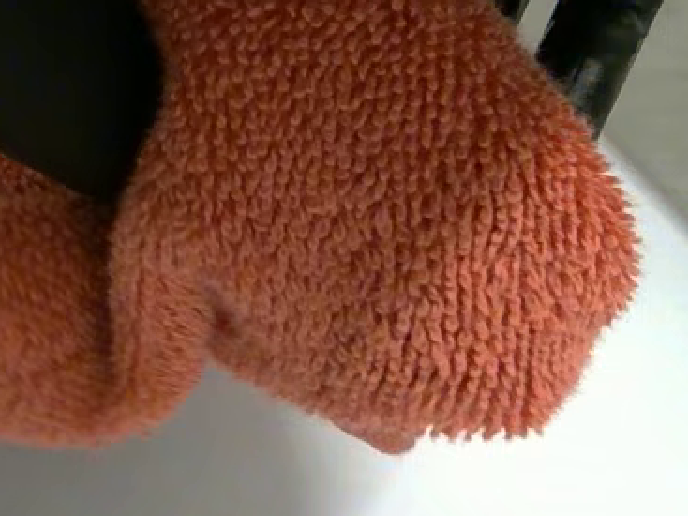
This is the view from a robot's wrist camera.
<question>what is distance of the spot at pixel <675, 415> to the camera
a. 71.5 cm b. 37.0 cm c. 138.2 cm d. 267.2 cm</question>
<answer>b. 37.0 cm</answer>
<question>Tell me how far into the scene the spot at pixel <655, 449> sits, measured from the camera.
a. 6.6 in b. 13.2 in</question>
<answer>b. 13.2 in</answer>
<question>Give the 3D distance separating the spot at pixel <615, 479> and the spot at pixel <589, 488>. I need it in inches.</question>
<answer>0.8 in</answer>
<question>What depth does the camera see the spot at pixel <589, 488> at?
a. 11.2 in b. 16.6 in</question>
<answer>a. 11.2 in</answer>
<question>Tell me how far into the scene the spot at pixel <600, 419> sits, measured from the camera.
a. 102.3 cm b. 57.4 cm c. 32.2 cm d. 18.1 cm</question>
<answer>c. 32.2 cm</answer>
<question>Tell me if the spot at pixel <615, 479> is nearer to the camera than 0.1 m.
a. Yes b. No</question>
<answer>b. No</answer>
